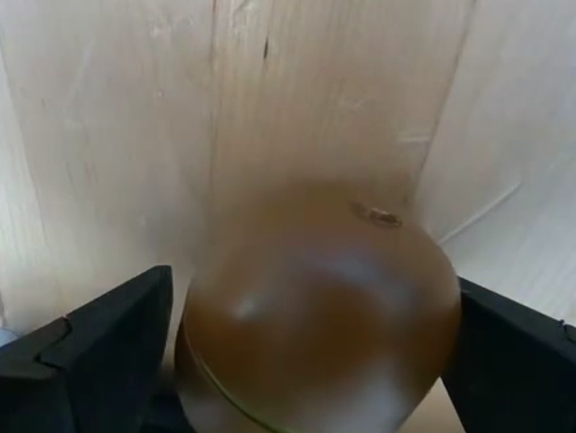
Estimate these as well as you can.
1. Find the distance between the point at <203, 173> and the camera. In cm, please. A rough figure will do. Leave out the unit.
10
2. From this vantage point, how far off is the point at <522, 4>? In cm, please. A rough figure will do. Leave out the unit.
8
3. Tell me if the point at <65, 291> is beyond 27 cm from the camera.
no
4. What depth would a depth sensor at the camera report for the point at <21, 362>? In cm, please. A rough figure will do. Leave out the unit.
6
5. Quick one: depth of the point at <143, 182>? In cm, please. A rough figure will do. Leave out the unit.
10
